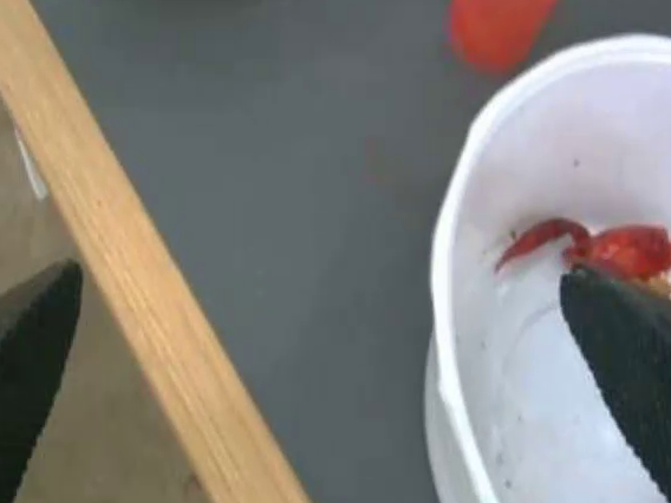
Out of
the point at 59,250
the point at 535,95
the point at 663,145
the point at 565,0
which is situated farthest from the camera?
the point at 59,250

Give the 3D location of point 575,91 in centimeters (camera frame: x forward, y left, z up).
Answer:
(28.8, -11.3, 5.7)

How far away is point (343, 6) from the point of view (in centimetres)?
40.1

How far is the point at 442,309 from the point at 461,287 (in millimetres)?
93

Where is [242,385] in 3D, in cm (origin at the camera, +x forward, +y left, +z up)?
(29.1, 4.8, -5.2)

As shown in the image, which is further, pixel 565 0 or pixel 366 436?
pixel 565 0

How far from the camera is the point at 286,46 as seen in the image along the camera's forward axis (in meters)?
0.380

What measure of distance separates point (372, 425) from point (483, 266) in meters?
0.091

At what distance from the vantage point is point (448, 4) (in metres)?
0.417

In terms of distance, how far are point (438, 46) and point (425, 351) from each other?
0.553 feet

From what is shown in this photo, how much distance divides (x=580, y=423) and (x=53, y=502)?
0.983 meters

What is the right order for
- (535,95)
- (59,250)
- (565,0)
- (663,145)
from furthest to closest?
(59,250) → (565,0) → (663,145) → (535,95)

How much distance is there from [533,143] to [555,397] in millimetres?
101

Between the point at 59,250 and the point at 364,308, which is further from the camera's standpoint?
the point at 59,250

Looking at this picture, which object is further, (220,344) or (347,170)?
(347,170)

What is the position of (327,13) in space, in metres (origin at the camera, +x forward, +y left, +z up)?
(0.396, 0.006, 0.122)

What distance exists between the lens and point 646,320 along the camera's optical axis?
101 millimetres

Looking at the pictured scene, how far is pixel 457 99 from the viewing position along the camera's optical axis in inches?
15.18

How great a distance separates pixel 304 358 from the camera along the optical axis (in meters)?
0.301

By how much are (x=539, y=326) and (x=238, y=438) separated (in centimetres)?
17.1

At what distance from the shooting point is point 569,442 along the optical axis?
307 millimetres

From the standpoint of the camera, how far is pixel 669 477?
0.320 ft

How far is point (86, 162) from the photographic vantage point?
32.3 centimetres
